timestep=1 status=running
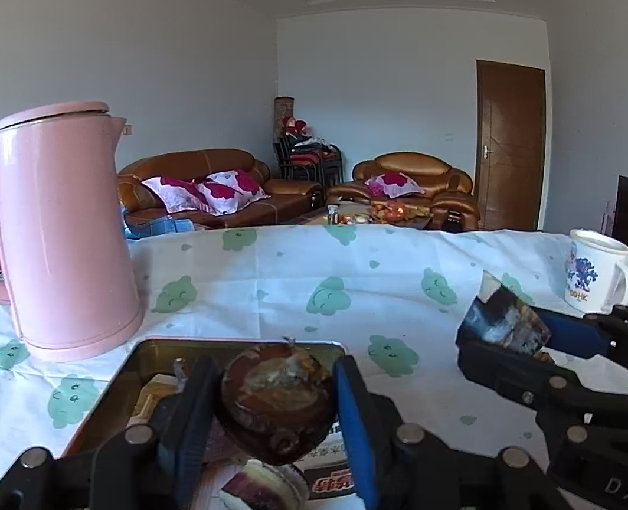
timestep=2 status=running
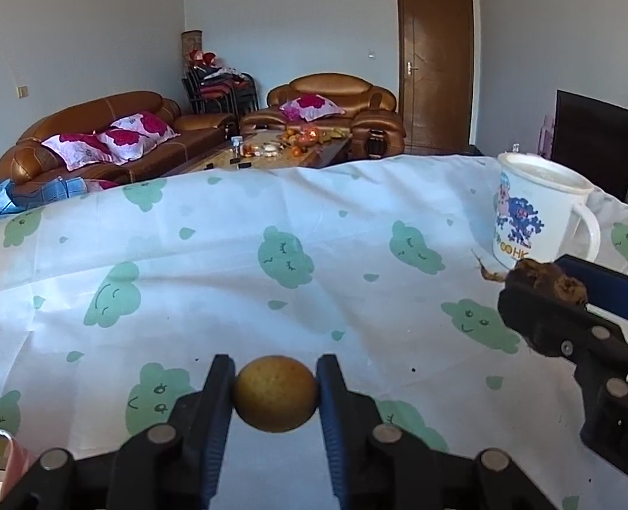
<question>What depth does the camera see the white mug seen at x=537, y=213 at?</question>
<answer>0.26 meters</answer>
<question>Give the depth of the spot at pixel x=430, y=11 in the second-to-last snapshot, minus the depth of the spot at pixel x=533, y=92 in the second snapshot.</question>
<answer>1.20 meters</answer>
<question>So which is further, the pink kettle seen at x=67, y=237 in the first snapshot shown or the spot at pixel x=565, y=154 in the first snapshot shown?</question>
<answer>the spot at pixel x=565, y=154 in the first snapshot shown</answer>
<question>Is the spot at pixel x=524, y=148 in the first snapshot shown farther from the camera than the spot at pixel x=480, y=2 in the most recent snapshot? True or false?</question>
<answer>true</answer>
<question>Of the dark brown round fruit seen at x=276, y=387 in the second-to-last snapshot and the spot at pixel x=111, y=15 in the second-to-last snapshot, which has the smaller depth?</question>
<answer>the dark brown round fruit seen at x=276, y=387 in the second-to-last snapshot</answer>
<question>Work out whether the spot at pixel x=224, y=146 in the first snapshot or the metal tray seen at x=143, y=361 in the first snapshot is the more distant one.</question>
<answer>the spot at pixel x=224, y=146 in the first snapshot</answer>
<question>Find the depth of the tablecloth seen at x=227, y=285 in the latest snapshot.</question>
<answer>0.27 meters</answer>
